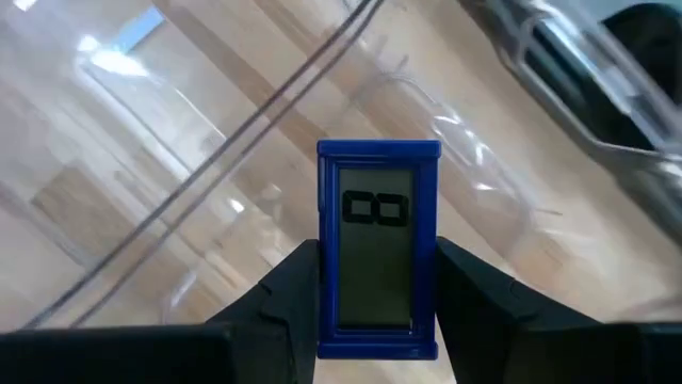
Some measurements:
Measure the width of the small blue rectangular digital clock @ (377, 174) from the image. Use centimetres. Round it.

About 3 cm.

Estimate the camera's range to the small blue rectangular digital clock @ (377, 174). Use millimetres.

About 98 mm.

